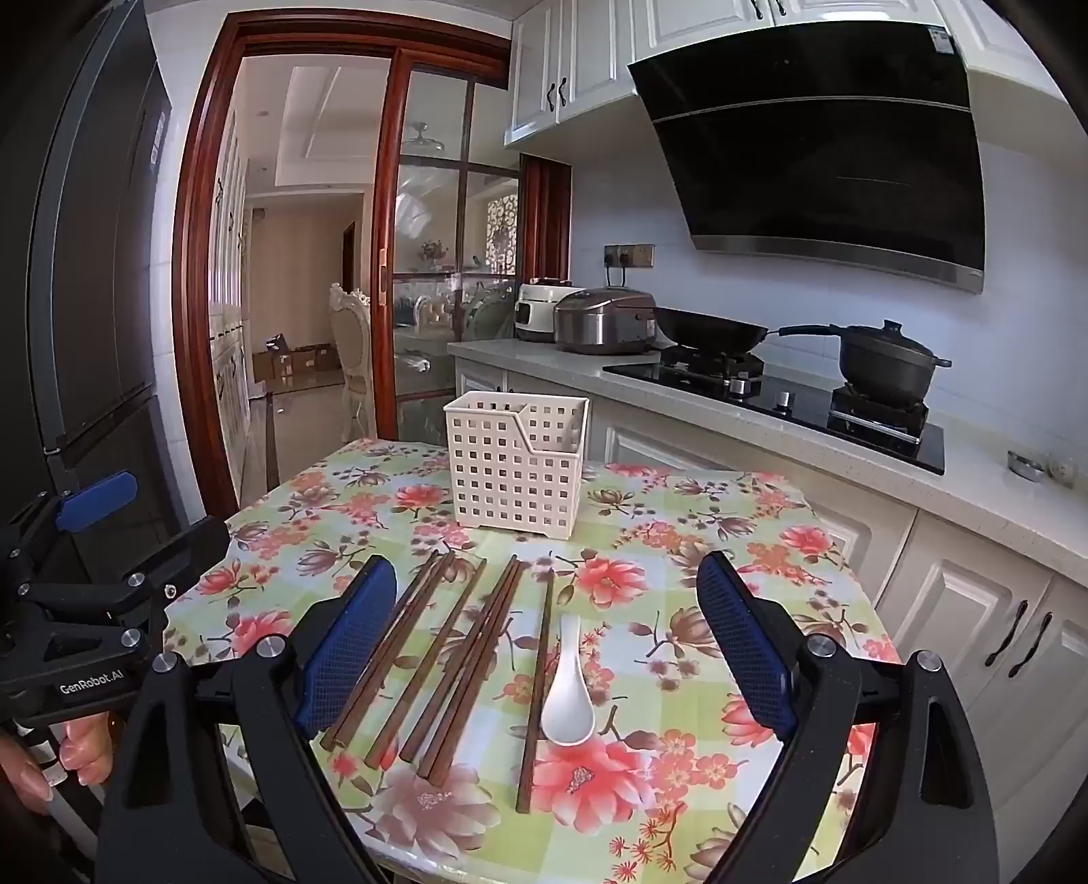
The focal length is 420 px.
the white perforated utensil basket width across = 15.0 cm
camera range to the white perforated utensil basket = 45.4 cm
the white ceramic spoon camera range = 25.8 cm
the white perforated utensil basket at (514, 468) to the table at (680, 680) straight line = 27.3 cm
